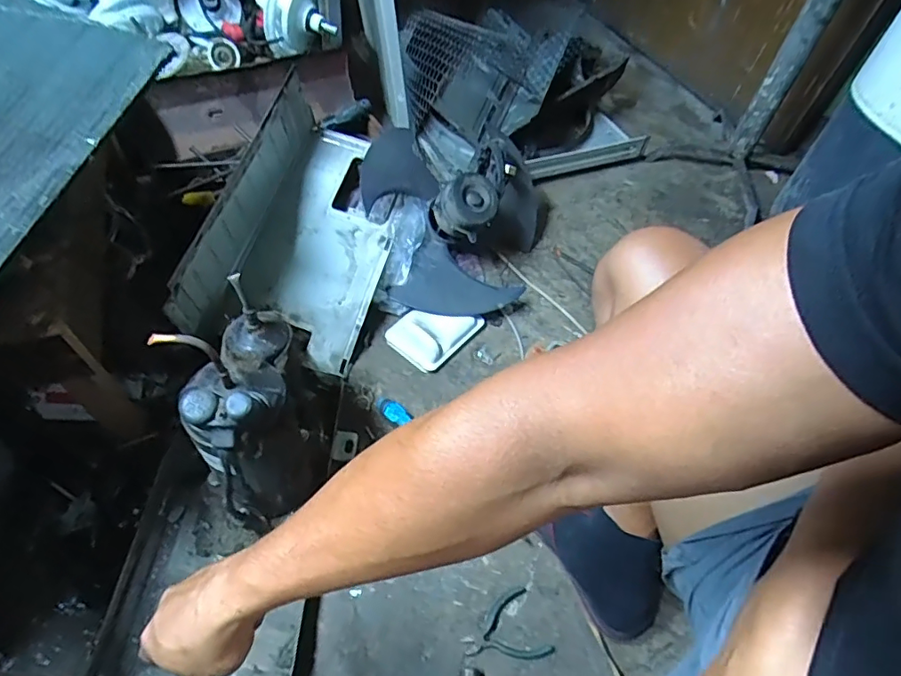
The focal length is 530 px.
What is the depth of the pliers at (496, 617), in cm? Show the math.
Opposite edges: (465, 651), (555, 651)
Actual size parallel to the image plane: about 12.2 cm
Apparent size = 555 - 465 = 90 px
Depth = focal length * actual size / apparent size = 530 * 12.2 / 90 = 71.8 cm
